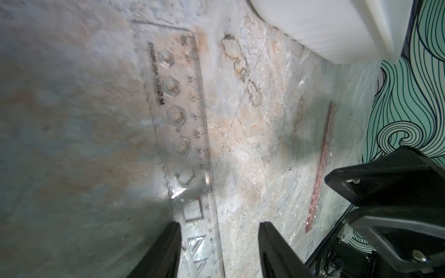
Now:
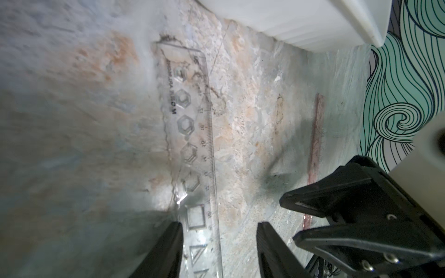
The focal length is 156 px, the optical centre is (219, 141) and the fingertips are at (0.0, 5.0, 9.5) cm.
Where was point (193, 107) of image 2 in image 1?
[238, 96]
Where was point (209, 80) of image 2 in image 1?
[252, 75]
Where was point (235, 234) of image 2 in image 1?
[254, 214]
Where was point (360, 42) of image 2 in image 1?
[378, 56]
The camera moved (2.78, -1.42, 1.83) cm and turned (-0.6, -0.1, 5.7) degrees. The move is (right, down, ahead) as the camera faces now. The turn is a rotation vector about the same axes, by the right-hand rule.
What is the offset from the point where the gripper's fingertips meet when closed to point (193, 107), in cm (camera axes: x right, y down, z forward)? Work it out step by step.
Match in image 1: (238, 96)
Lens distortion: small
With the camera's turn undone = (238, 96) rotated by (0.6, 0.1, -5.7) degrees = (234, 93)
Shift in x = 234 − 193 = 41 px
Pixels from centre = 234 − 219 = 15 px
Depth = (focal length × move right − pixels from centre × move ahead) / shift = (156 × 2.78 − 15 × 1.83) / 41 = (433.68 − 27.45) / 41 = 406.23 / 41 = 9.9 cm
Right of the camera ≈ -1.6 cm
Down from the camera ≈ -2.0 cm
From the fingertips = (right, down, depth) − fingertips = (-1.6, -2.0, 9.9) − (0.0, 5.0, 9.5) = (-1.6, -7.0, 0.4) cm
Is that point where the fingertips would close? no
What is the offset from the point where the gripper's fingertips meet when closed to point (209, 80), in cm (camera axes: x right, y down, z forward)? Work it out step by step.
Match in image 1: (252, 75)
Lens distortion: small
With the camera's turn undone = (252, 75) rotated by (0.6, 0.1, -5.7) degrees = (246, 70)
Shift in x = 246 − 209 = 37 px
Pixels from centre = 246 − 219 = 27 px
Depth = (focal length × move right − pixels from centre × move ahead) / shift = (156 × 2.78 − 27 × 1.83) / 37 = (433.68 − 49.41) / 37 = 384.27 / 37 = 10.4 cm
Right of the camera ≈ -0.7 cm
Down from the camera ≈ -3.9 cm
From the fingertips = (right, down, depth) − fingertips = (-0.7, -3.9, 10.4) − (0.0, 5.0, 9.5) = (-0.7, -8.9, 0.9) cm
Is that point where the fingertips would close? no
